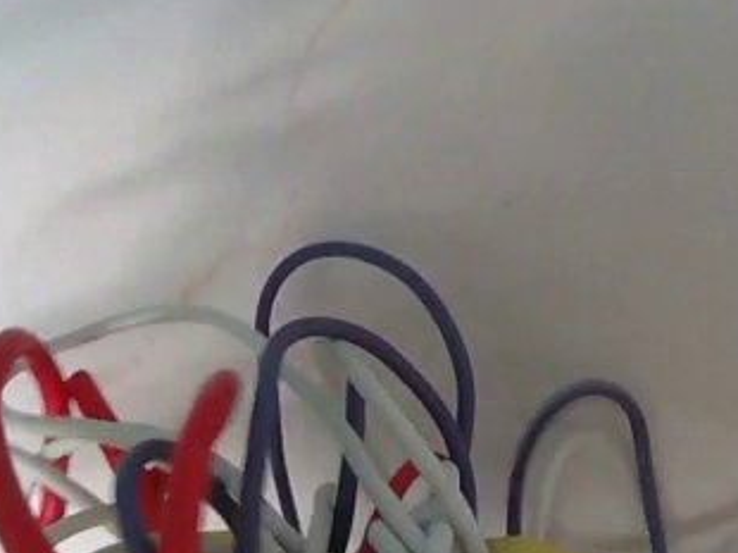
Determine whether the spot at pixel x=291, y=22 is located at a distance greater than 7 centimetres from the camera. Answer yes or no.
yes
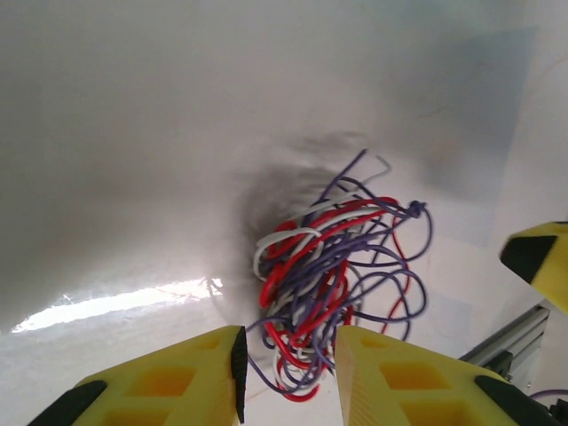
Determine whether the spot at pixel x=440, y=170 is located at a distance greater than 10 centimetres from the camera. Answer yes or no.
yes
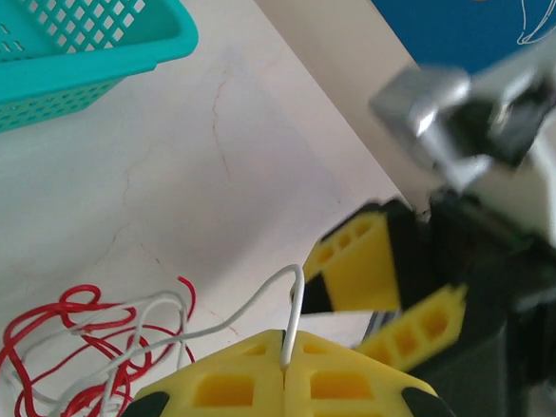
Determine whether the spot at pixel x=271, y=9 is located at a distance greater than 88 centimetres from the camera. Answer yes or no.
no
